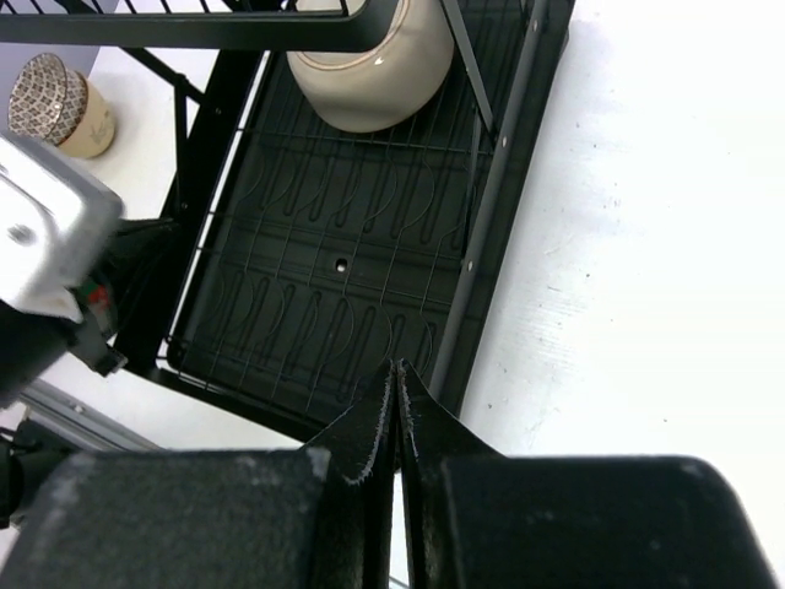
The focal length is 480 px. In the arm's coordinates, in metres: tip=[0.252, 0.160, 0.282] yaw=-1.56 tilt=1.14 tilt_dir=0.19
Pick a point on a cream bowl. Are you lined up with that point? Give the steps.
Cream bowl: pixel (363, 92)
Where the gripper would land if lowered vertically: (521, 395)
Gap right in the image ≈ -0.093 m
Gap up in the image ≈ 0.233 m
Image right, in the arm's axes = (cos(yaw), sin(yaw)) = (cos(-1.56), sin(-1.56)) = (0.011, -1.000)
Image up, in the arm's axes = (-sin(yaw), cos(yaw)) = (1.000, 0.011)
Move = gap right * image right + gap up * image up = -0.093 * (0.011, -1.000) + 0.233 * (1.000, 0.011) = (0.232, 0.096) m
Target = tip + move = (0.252, 0.160) + (0.232, 0.096) = (0.484, 0.256) m
Distance to move = sqrt(0.232^2 + 0.096^2) = 0.251 m
Lined up (within 0.02 m)? 0.251 >= 0.02, so no
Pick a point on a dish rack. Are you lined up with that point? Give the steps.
Dish rack: pixel (339, 252)
Where the gripper would land if lowered vertically: (521, 395)
Gap right in the image ≈ -0.157 m
Gap up in the image ≈ 0.135 m
Image right, in the arm's axes = (cos(yaw), sin(yaw)) = (cos(-1.56), sin(-1.56)) = (0.011, -1.000)
Image up, in the arm's axes = (-sin(yaw), cos(yaw)) = (1.000, 0.011)
Move = gap right * image right + gap up * image up = -0.157 * (0.011, -1.000) + 0.135 * (1.000, 0.011) = (0.133, 0.158) m
Target = tip + move = (0.252, 0.160) + (0.133, 0.158) = (0.385, 0.318) m
Distance to move = sqrt(0.133^2 + 0.158^2) = 0.207 m
Lined up (within 0.02 m)? 0.207 >= 0.02, so no
